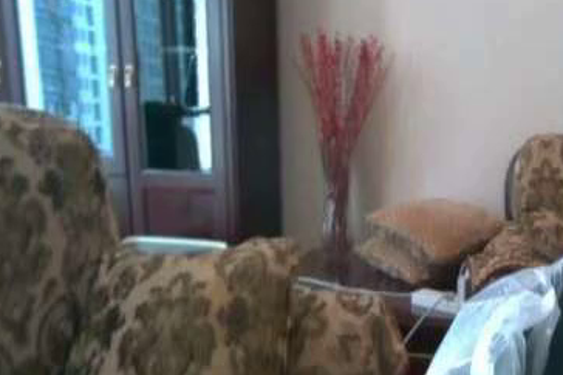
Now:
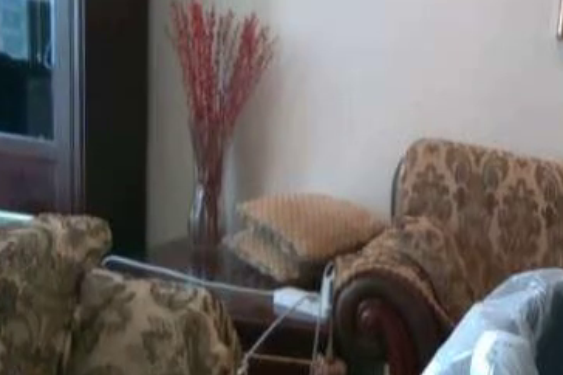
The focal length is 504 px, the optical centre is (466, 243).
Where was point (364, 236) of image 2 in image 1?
[485, 235]
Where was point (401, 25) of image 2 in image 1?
[507, 27]
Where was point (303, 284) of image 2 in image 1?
[438, 284]
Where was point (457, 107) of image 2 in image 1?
out of view
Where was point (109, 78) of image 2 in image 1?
[252, 111]
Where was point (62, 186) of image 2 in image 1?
[220, 212]
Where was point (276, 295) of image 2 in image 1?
[413, 296]
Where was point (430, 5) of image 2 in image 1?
[535, 3]
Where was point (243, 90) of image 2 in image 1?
[364, 108]
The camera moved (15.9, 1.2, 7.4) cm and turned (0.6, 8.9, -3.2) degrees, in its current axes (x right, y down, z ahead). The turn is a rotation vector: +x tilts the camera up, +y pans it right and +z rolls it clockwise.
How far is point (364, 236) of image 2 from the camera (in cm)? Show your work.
Same point in image 1: (485, 235)
Lens distortion: small
With the camera's turn undone = (485, 235) rotated by (-0.6, -8.9, 3.2) degrees = (407, 239)
Disparity in x = 407 - 364 = 43 px
Pixels from centre = 407 - 466 = -59 px
Depth = (focal length × move right - pixels from centre × move ahead) / disparity = (504 × 15.9 - (-59) × 7.4) / 43 = (8013.6 - (-436.6)) / 43 = 8450.2 / 43 = 196.5 cm
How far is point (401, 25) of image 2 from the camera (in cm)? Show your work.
Same point in image 1: (507, 27)
Lens distortion: small, but non-square pixels can throw off triangulation
Depth by eye ≈ 227.2 cm
